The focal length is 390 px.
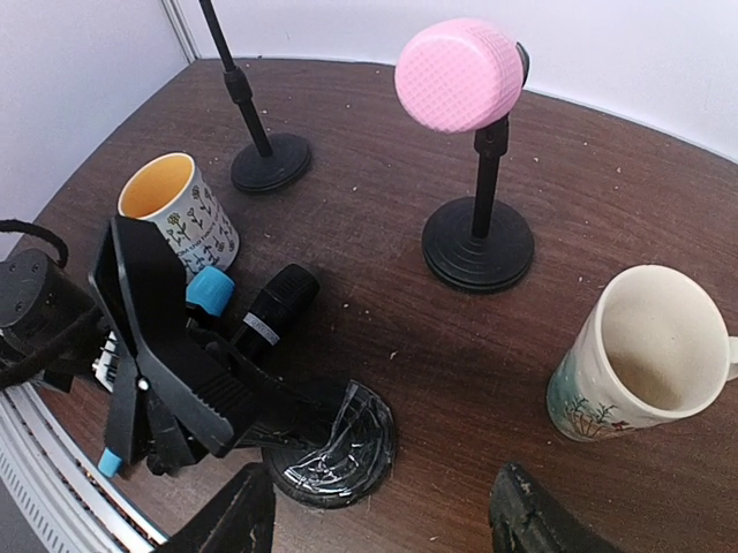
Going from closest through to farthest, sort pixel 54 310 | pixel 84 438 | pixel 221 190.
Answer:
1. pixel 54 310
2. pixel 84 438
3. pixel 221 190

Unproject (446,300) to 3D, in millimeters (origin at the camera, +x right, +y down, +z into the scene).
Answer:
(66, 24, 355)

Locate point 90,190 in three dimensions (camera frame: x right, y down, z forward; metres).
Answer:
(-0.495, -0.144, 0.546)

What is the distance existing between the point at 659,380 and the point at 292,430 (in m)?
0.25

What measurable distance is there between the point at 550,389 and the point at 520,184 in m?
0.24

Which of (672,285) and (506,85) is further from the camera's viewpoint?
(672,285)

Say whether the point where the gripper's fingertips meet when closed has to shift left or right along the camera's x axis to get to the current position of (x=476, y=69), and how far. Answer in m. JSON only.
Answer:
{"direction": "right", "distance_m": 0.030}

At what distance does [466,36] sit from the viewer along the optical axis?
0.344 feet

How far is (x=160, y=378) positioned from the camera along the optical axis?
0.326ft

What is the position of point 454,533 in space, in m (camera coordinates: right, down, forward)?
(0.060, 0.197, 0.247)

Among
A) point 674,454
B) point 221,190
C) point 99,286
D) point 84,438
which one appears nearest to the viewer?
point 99,286

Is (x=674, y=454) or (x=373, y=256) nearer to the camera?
(x=674, y=454)

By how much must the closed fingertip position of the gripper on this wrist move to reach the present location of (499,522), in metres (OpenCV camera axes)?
(0.028, 0.005, -0.015)

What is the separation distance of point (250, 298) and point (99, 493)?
26.7cm

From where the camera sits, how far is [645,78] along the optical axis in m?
0.43

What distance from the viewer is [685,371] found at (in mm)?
193

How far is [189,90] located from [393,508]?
790 millimetres

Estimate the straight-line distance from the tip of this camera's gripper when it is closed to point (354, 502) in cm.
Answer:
21.6

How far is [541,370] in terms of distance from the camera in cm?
30.7

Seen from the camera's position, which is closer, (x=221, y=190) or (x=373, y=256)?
(x=373, y=256)

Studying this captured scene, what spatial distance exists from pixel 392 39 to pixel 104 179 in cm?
55.4

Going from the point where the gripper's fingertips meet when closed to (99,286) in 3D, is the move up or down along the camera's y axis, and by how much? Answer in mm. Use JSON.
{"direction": "up", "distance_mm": 51}

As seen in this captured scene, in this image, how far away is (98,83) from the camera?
61.3cm

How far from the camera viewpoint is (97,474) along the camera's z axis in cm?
29.2

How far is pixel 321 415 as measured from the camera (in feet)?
0.90

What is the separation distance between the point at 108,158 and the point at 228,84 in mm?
401

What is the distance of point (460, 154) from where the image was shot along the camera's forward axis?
45.8 centimetres
